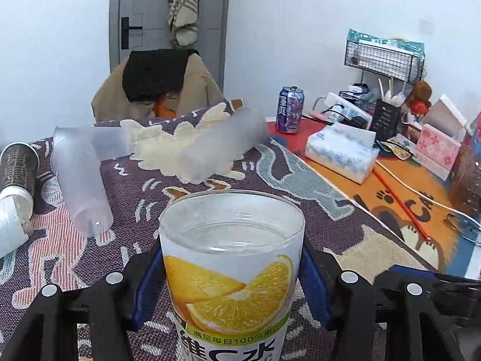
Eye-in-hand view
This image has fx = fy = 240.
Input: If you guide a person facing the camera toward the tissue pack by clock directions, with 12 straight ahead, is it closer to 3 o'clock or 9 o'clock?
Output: 9 o'clock
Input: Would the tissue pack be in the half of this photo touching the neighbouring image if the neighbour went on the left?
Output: No
